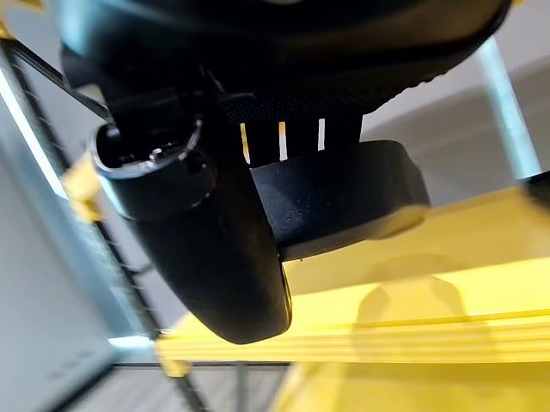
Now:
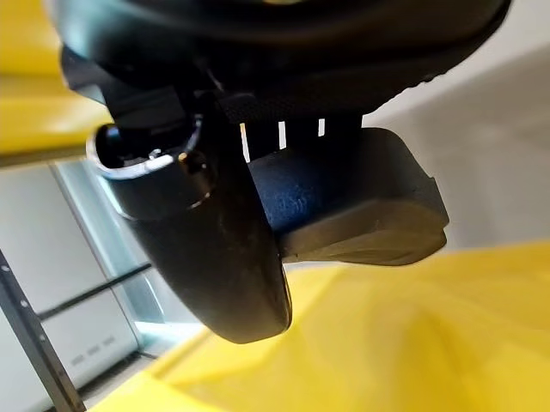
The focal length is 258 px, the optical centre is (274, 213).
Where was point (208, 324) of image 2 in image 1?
on the gripper
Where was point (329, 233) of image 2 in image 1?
moved
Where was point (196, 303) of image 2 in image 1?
on the gripper
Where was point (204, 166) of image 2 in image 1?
on the gripper
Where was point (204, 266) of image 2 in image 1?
on the gripper
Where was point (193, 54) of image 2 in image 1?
on the gripper
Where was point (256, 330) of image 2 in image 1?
on the gripper
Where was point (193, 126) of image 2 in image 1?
on the gripper
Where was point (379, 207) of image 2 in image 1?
moved
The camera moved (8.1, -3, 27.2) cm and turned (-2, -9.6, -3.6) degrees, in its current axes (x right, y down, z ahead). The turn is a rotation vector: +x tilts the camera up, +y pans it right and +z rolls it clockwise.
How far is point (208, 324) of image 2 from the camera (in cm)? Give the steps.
Same point in image 1: it moves with the camera, so can't triangulate
Depth ≈ 7.6 cm
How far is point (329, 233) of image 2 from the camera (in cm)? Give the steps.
Same point in image 1: it moved, so can't triangulate
Depth ≈ 7.6 cm
